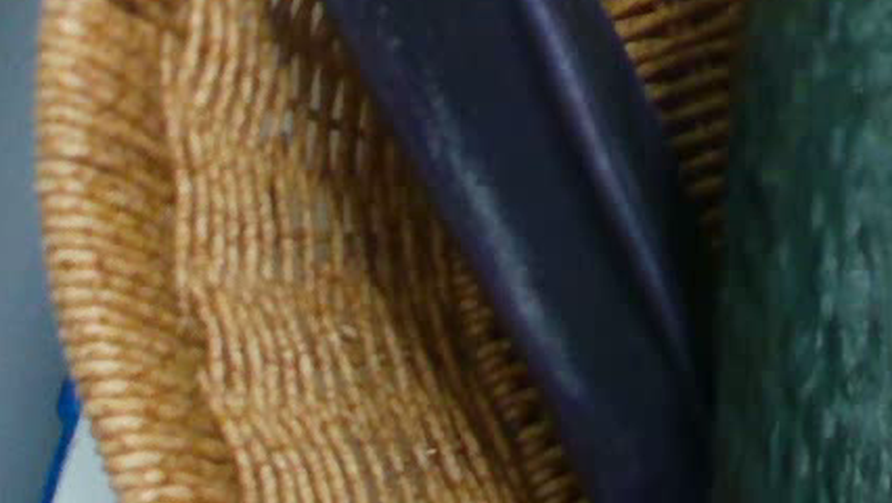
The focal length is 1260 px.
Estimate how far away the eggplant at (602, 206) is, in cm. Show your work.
Actual size ≈ 3.4 cm
Edge pixels: (478, 270), (671, 172)
Apparent size = √((671 − 478)² + (270 − 172)²) = 216 px
Distance from the camera = focal length × actual size / apparent size = 1260 × 3.4 / 216 = 19.8 cm
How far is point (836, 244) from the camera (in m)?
0.147
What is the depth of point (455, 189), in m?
0.197
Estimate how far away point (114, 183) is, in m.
0.187
